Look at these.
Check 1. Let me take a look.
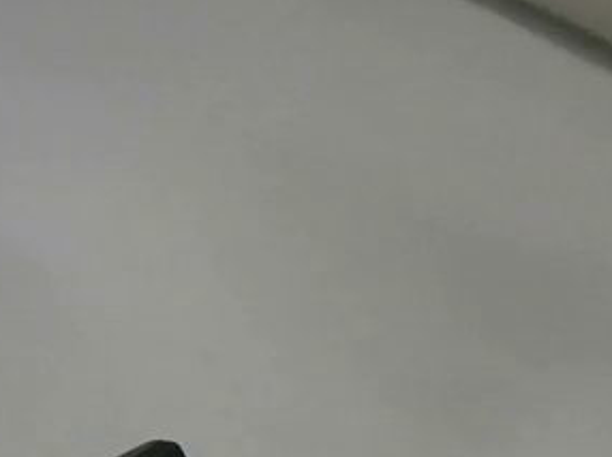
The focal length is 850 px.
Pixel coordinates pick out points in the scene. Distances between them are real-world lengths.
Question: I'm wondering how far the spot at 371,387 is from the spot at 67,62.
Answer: approx. 28.1 centimeters

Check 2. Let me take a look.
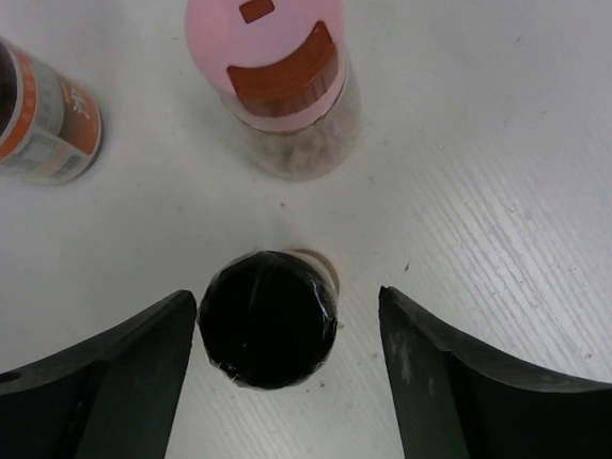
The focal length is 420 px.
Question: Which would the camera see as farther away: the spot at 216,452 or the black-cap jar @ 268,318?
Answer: the spot at 216,452

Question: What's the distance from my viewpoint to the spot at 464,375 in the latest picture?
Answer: approx. 7.5 centimeters

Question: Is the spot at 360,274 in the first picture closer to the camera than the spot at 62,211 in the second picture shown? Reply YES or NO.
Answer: NO

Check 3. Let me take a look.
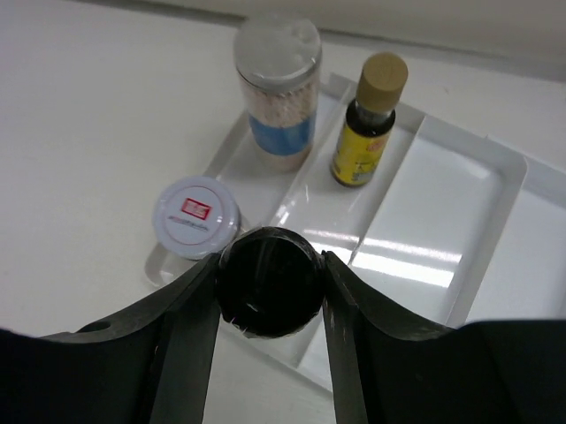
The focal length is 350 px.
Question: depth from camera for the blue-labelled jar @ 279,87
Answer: approx. 22.4 centimeters

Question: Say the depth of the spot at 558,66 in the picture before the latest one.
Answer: approx. 21.3 centimeters

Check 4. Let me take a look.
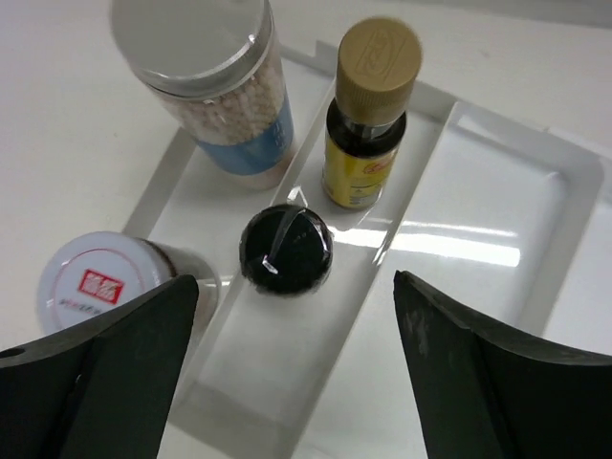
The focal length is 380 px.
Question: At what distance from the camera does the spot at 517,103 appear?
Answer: approx. 28.0 centimeters

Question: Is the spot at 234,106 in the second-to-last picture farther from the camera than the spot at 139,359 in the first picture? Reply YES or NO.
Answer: NO

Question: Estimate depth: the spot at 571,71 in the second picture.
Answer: approx. 21.2 centimeters

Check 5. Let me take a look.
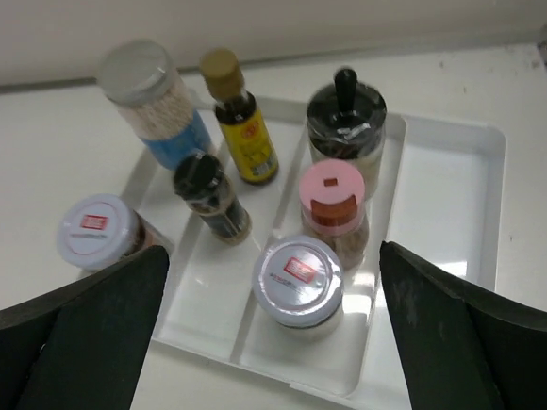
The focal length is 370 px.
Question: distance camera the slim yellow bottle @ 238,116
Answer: approx. 29.6 centimeters

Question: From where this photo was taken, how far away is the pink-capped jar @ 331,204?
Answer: approx. 24.6 centimeters

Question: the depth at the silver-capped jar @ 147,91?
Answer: approx. 27.5 centimeters

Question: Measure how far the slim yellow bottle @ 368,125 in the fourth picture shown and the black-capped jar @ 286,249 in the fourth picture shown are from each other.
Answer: approx. 6.1 centimeters

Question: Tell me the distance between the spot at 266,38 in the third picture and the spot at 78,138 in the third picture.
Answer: approx. 26.6 centimeters

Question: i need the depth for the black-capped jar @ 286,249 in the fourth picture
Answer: approx. 16.1 centimeters

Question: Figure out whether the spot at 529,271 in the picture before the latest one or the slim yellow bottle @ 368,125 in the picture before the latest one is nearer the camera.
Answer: the slim yellow bottle @ 368,125 in the picture before the latest one

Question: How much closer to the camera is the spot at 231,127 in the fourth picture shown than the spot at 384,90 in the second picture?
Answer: 5.4 centimeters

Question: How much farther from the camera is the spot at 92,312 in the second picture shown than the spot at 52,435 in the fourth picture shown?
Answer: 16.6 centimeters

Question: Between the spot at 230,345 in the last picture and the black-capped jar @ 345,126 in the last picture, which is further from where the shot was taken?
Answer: the spot at 230,345 in the last picture

